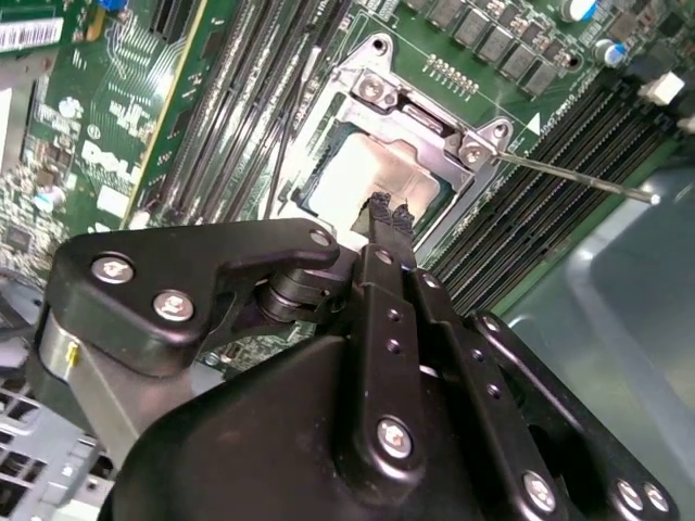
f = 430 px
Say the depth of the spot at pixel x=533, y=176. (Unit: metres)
0.172 m.

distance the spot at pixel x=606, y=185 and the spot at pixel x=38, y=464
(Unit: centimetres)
Straight line: 28.5 cm.

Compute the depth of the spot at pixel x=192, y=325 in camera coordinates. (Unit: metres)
I'd say 0.069 m.

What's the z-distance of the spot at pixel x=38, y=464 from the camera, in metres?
Roughly 0.223 m from the viewpoint.

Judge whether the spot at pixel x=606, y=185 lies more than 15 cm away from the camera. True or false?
false

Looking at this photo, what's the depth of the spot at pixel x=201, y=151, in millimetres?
Close to 173 mm.

